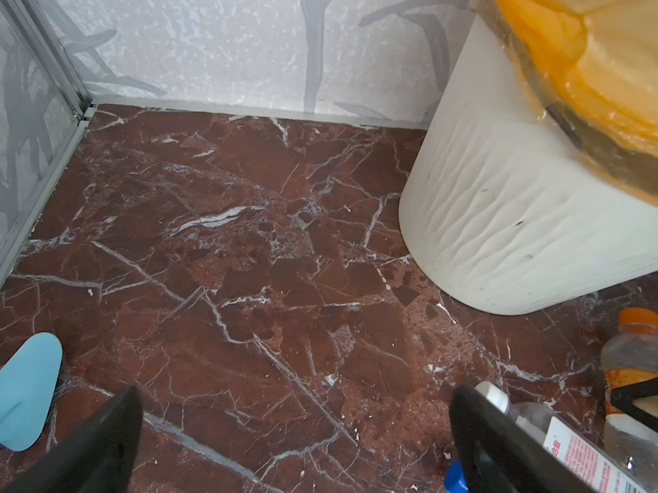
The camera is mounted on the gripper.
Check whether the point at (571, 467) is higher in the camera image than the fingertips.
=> No
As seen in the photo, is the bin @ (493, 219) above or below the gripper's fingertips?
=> Above
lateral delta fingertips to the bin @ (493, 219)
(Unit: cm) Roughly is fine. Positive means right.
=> 17
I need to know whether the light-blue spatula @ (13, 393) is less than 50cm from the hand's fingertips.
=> Yes
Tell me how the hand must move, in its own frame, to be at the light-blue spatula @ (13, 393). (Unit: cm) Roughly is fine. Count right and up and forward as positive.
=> (-26, -17, 14)
